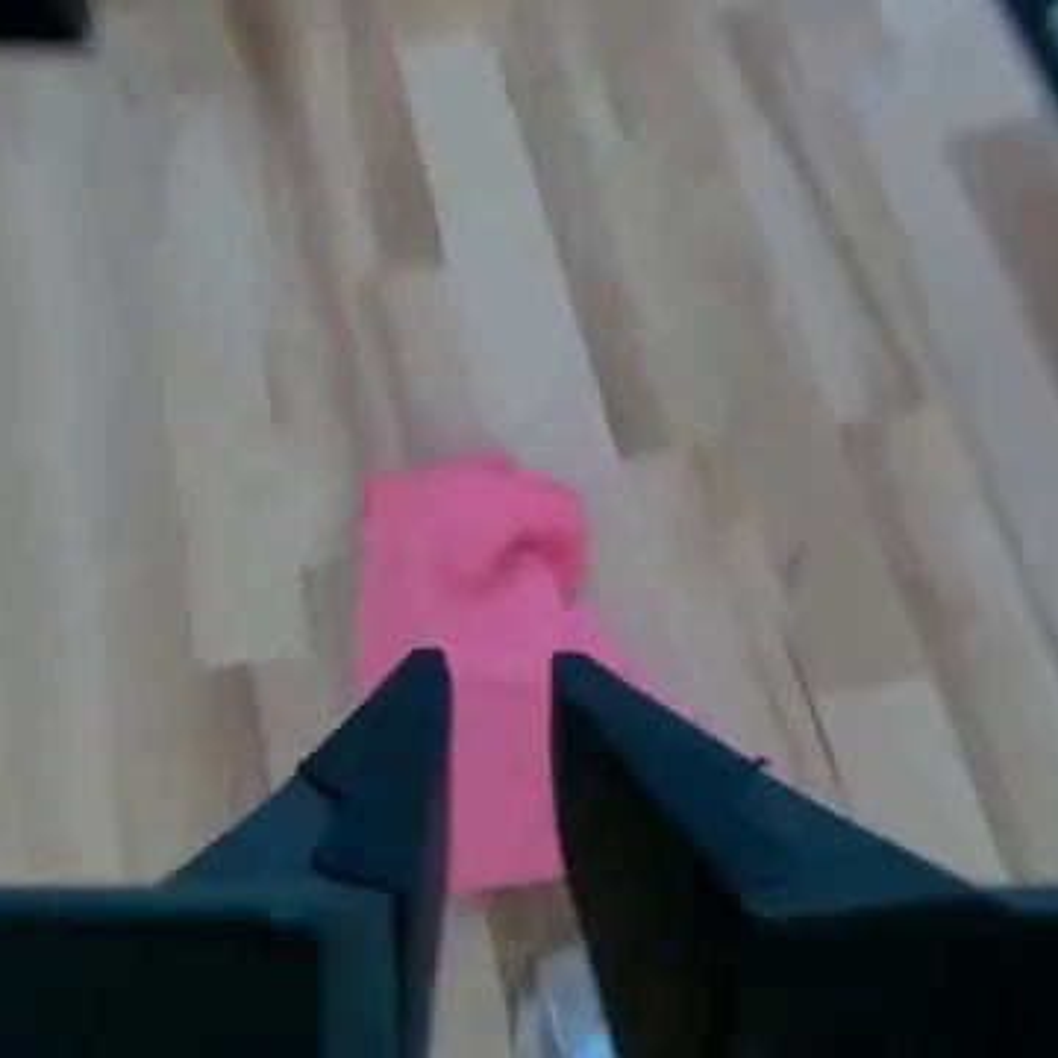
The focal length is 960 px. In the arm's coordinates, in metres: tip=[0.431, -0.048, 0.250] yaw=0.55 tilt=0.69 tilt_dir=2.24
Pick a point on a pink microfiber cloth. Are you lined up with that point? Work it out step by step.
Pink microfiber cloth: at (474, 530)
Where the gripper would land if lowered vertically: (518, 813)
Error right in the picture ≈ -0.011 m
Error up in the picture ≈ 0.091 m
Picture right, in the arm's axes = (cos(yaw), sin(yaw)) = (cos(0.55), sin(0.55)) = (0.853, 0.523)
Picture up, in the arm's axes = (-sin(yaw), cos(yaw)) = (-0.523, 0.853)
Move = error right × picture right + error up × picture up = -0.011 × (0.853, 0.523) + 0.091 × (-0.523, 0.853) = (-0.057, 0.072) m
New position = tip + move = (0.431, -0.048) + (-0.057, 0.072) = (0.374, 0.024) m
Distance to move = √((-0.057)² + 0.072²) = 0.092 m
Lined up (within 0.02 m)? 0.092 ≥ 0.02, so no
